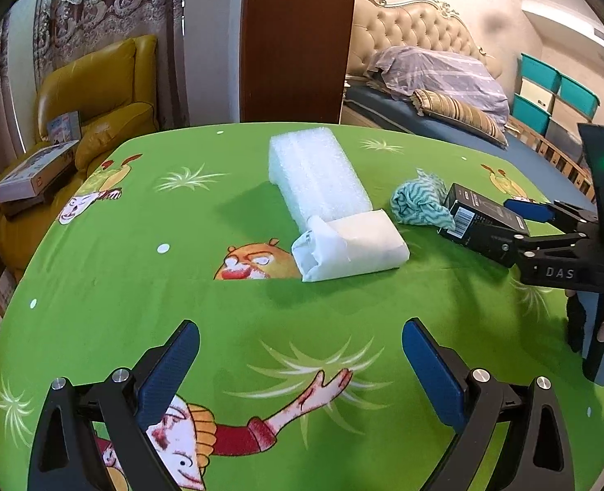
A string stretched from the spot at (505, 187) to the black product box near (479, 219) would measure 24.6 cm.
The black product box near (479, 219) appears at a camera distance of 17.0 cm.
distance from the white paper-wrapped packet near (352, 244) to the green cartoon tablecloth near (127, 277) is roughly 15.7 cm
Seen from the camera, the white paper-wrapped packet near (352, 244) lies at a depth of 14.3 cm.
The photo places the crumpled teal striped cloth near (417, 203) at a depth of 18.5 cm.
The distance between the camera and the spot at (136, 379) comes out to 6.2 cm.
